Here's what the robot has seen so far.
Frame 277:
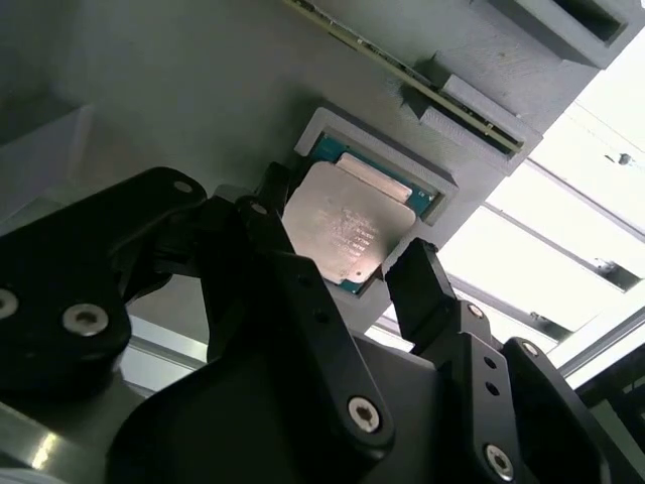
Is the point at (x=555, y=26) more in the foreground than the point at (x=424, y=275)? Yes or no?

yes

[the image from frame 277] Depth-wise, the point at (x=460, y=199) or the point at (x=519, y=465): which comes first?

the point at (x=519, y=465)

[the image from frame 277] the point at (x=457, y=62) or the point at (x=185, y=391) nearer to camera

the point at (x=185, y=391)

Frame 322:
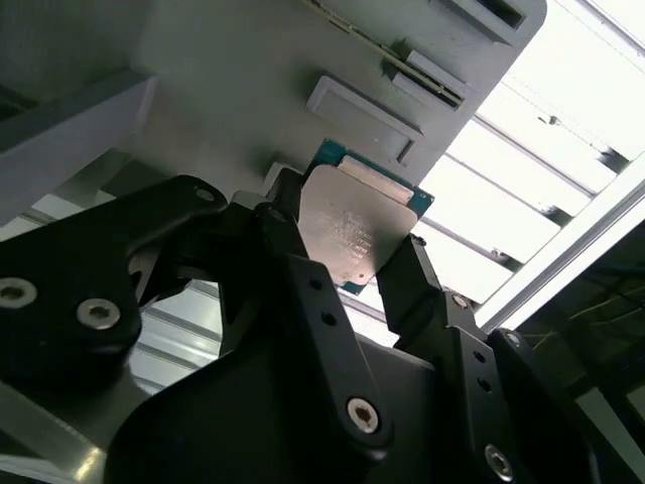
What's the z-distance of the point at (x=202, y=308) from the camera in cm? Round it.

around 28 cm

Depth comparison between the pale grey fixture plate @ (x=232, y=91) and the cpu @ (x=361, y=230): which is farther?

the pale grey fixture plate

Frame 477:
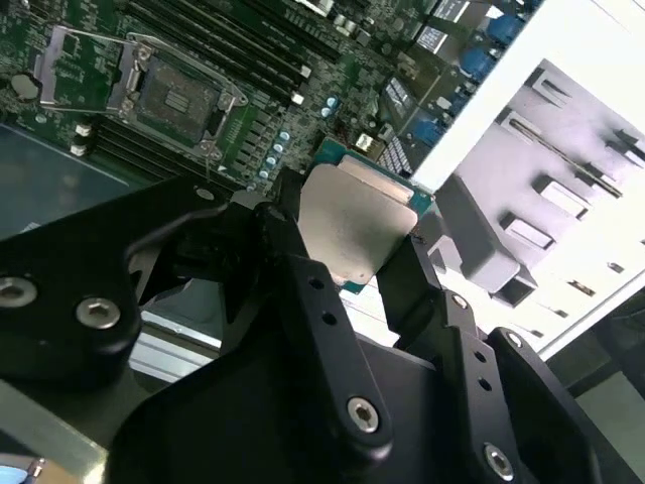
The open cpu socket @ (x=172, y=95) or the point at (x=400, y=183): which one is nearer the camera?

the point at (x=400, y=183)

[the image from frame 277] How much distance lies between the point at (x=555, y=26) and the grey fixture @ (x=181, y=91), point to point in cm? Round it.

around 11 cm

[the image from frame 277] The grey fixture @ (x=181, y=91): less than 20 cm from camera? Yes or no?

yes

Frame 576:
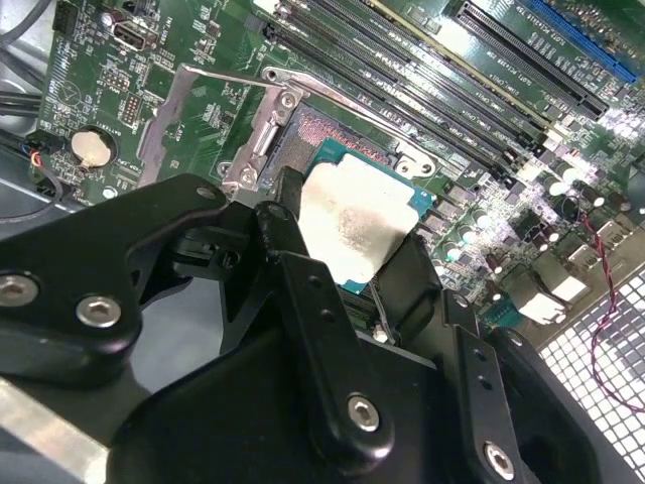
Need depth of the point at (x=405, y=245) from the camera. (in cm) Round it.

around 15 cm

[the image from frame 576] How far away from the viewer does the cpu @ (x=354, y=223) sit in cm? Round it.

around 14 cm

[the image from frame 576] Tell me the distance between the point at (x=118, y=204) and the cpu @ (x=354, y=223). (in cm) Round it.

around 8 cm

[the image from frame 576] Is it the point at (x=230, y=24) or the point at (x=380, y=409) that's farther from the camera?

the point at (x=230, y=24)

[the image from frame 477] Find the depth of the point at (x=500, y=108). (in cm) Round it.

around 19 cm

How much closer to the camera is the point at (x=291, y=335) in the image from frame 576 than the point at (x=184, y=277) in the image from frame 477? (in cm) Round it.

3 cm

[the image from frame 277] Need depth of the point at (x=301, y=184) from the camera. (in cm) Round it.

around 14 cm

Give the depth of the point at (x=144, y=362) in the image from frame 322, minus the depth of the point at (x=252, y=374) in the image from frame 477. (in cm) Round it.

24 cm

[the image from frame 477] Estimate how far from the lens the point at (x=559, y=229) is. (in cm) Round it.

around 41 cm

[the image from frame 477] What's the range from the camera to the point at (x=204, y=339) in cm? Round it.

around 28 cm

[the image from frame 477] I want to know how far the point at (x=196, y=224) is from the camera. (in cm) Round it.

around 10 cm

